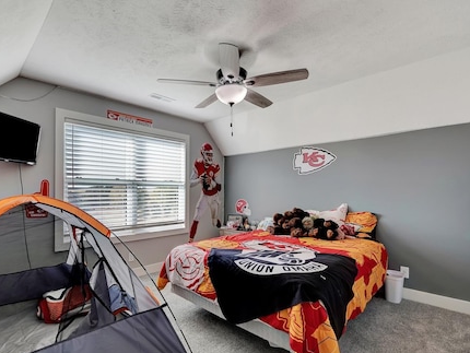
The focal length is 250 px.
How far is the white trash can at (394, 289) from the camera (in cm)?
281.1
